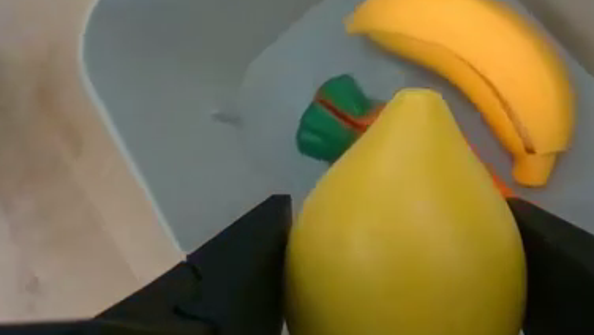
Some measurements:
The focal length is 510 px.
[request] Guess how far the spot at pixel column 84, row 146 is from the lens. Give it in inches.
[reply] I'd say 11 in.
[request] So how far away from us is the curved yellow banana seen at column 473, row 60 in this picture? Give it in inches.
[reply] It's about 6 in away.
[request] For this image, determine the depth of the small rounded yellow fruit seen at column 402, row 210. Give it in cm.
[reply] About 8 cm from the camera.
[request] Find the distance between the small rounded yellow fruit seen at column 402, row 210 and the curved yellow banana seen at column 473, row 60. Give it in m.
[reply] About 0.10 m, straight-line.
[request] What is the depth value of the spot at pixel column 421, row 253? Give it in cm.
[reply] Estimated at 8 cm.
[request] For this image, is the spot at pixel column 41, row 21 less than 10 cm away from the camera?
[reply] No
